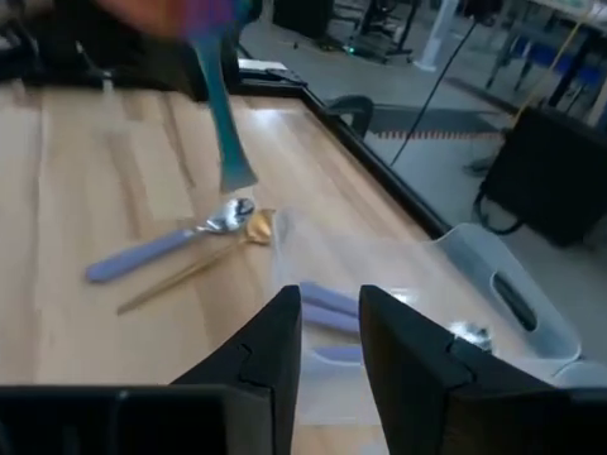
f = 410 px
- What's the approach-axis offset to the gold spoon at pixel (258, 226) from the fingertips?
- 272 mm.
- Quick one: lateral offset from the jaws to the gold spoon at pixel (258, 226)?
- 48 mm left.
- The gripper tips — how far from the lavender handle at pixel (320, 297)?
- 233 mm.
